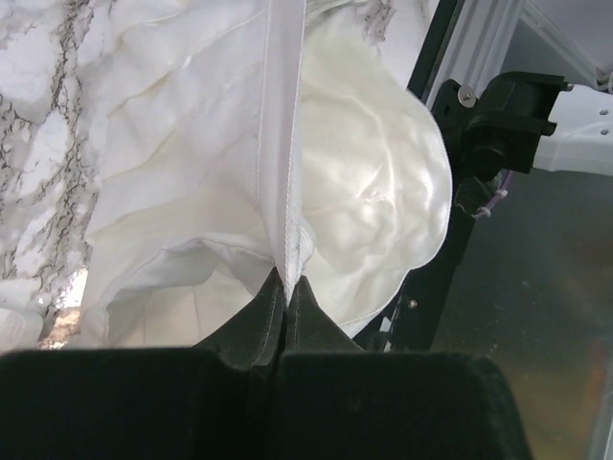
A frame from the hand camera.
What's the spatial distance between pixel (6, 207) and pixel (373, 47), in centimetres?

approx. 40.2 cm

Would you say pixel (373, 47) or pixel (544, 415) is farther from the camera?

pixel (544, 415)

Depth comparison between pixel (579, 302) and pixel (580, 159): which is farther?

pixel (579, 302)

